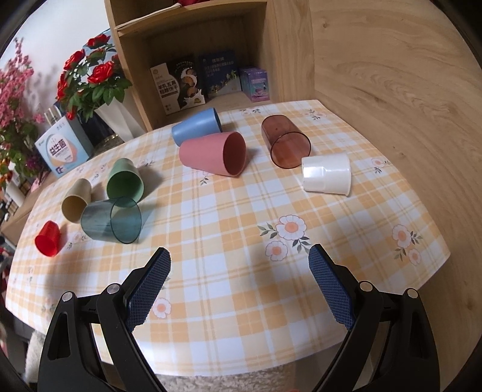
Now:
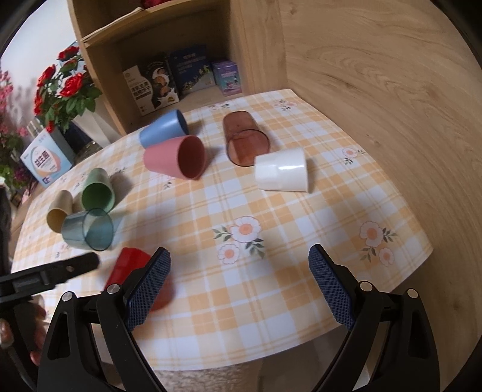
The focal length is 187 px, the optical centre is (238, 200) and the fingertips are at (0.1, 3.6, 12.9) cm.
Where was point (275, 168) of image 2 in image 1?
[322, 169]
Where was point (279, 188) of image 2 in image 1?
[322, 189]
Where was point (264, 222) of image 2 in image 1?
[308, 221]
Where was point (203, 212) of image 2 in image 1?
[247, 209]
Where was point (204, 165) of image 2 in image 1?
[244, 163]
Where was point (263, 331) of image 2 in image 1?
[312, 328]
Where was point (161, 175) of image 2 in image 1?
[195, 171]
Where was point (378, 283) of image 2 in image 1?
[408, 281]
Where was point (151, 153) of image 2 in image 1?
[188, 147]
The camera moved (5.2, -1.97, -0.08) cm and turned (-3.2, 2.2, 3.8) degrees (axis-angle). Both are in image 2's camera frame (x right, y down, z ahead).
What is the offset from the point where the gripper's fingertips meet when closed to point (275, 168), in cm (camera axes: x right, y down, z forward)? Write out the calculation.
Match in image 1: (322, 169)
Lens distortion: too large to triangulate
Estimated depth ~ 22.8 cm
Right of the camera ~ 4.7 cm
Down from the camera ~ -4.0 cm
Offset = (right, down, depth) - fingertips = (4.7, -4.0, 22.8) - (0.1, 3.6, 12.9) = (4.6, -7.6, 9.9) cm
Would closing now pinch that exact spot? no
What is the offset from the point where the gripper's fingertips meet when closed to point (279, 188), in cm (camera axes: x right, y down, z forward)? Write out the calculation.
Match in image 1: (322, 189)
Lens distortion: too large to triangulate
Estimated depth ~ 24.5 cm
Right of the camera = (x - centre x) * depth / focal length = (279 - 238) * 24.5 / 187 = 5.4 cm
Down from the camera = (y - centre y) * depth / focal length = (188 - 200) * 24.5 / 187 = -1.6 cm
Offset = (right, down, depth) - fingertips = (5.4, -1.6, 24.5) - (0.1, 3.6, 12.9) = (5.3, -5.2, 11.6) cm
Would closing now pinch that exact spot? no
